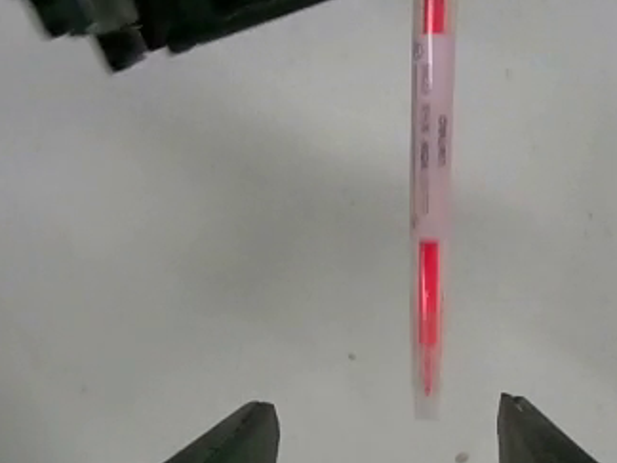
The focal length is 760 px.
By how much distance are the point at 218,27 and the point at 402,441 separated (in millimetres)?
225

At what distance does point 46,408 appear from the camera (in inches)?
17.05

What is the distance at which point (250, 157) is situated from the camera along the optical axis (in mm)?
408

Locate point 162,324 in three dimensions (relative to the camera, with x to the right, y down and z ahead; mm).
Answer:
(-76, 50, 407)

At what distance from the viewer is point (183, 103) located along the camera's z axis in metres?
0.44

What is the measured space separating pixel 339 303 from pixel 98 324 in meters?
0.15

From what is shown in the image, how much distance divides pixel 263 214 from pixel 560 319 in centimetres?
16.3

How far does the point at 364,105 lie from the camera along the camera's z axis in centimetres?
37.9

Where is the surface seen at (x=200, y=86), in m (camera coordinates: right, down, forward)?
(-0.058, -0.079, 0.440)

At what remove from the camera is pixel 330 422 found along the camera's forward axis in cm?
34.0

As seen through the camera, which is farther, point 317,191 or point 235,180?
point 235,180

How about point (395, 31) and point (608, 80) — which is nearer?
point (608, 80)

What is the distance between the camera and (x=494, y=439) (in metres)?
0.30

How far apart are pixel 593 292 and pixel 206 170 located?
0.22 metres

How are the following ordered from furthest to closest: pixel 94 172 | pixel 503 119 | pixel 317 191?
pixel 94 172, pixel 317 191, pixel 503 119

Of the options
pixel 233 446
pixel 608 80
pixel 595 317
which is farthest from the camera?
pixel 608 80

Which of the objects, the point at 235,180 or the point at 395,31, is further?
the point at 235,180

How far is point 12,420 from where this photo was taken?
0.45 m

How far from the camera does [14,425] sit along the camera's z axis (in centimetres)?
44.2

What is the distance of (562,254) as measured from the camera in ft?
1.00

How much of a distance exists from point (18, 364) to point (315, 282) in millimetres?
199

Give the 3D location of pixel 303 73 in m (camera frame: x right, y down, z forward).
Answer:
(-0.001, -0.081, 0.405)

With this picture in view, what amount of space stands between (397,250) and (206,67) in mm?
167
